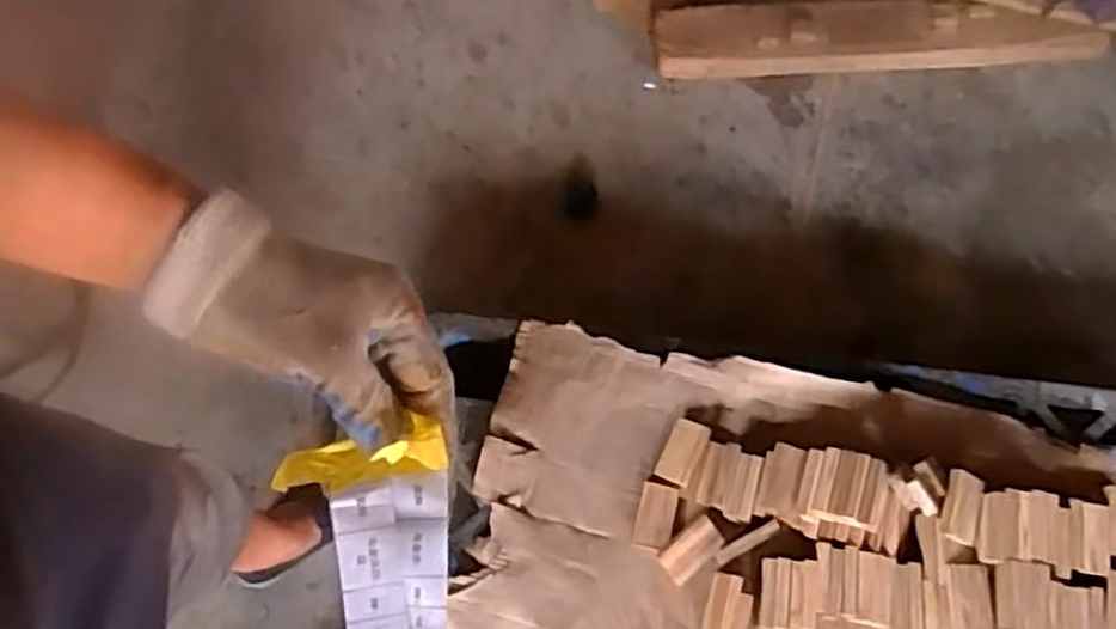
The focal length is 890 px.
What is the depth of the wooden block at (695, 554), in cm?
111.3
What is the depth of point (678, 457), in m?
1.145
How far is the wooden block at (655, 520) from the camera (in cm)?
113.4
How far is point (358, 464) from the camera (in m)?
0.424
